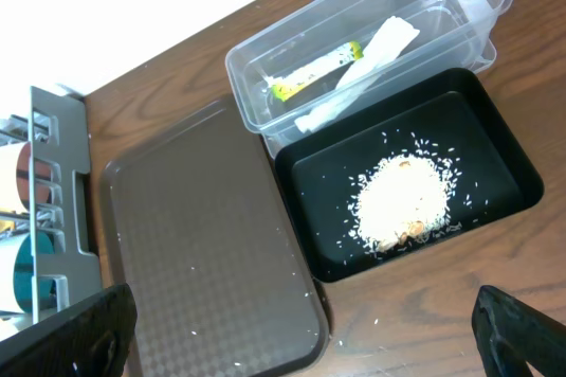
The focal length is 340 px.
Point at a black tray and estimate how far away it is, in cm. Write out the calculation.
Position in the image: (444, 110)
Opposite edges: (291, 217), (509, 130)
Size in the image = √((509 - 291)² + (217 - 130)²) = 235 px
Real size ≈ 28.1 cm
Depth = focal length × real size / size in the image = 340 × 28.1 / 235 = 40.7 cm
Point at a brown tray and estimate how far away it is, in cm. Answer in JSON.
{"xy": [207, 258], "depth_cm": 49.8}
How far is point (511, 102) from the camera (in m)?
0.420
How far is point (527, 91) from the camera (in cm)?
41.7
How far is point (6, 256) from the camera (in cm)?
45.6
